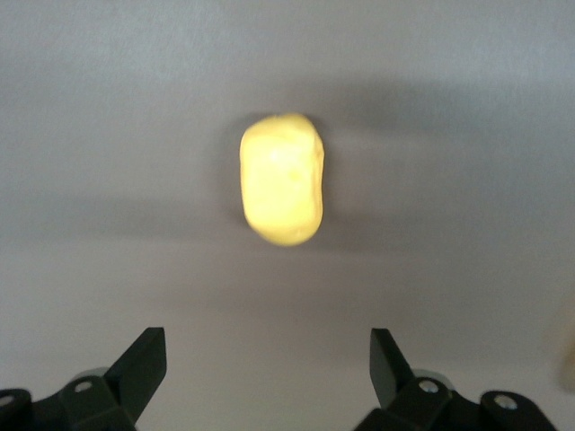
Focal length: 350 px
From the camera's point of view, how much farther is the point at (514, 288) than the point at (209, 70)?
2.4 in.
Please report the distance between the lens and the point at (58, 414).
3.9 in.
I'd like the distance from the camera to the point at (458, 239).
10.9 in.
